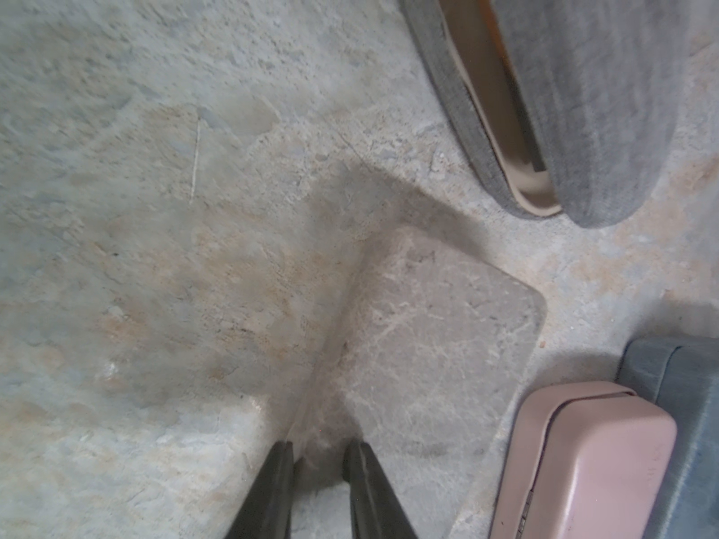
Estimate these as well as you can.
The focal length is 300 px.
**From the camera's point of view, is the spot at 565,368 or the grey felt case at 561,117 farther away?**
spot at 565,368

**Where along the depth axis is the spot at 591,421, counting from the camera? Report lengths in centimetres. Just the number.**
12.4

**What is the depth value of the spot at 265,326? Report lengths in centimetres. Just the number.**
9.7

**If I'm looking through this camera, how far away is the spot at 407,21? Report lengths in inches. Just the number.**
3.8

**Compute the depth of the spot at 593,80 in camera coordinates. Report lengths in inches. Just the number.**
3.0

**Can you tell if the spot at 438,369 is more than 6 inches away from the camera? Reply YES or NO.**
NO

